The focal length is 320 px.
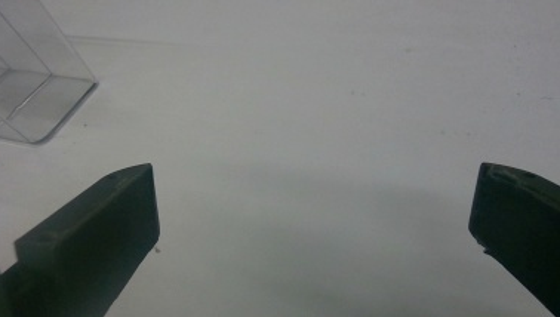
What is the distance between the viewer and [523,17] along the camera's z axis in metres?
0.205

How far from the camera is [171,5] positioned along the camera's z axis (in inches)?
10.75

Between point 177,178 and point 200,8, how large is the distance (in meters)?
0.167

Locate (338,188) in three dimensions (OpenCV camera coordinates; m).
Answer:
(0.027, 0.014, 0.148)

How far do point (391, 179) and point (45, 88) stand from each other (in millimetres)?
236

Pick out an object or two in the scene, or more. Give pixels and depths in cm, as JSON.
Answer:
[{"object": "organizer", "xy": [20, 88], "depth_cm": 22.7}]

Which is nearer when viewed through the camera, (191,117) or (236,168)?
(236,168)

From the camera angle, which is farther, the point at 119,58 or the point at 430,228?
the point at 119,58

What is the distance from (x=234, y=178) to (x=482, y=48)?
0.168 m

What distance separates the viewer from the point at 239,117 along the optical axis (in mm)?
183

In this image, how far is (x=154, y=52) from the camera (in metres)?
0.232

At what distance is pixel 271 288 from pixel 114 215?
0.075 metres

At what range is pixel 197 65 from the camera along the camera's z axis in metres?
0.216

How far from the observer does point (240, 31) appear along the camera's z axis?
0.768ft

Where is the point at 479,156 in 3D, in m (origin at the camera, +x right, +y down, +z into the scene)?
(0.093, -0.001, 0.149)

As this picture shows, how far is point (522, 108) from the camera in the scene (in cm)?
16.2

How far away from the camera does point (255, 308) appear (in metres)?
0.123

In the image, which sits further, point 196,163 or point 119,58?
point 119,58
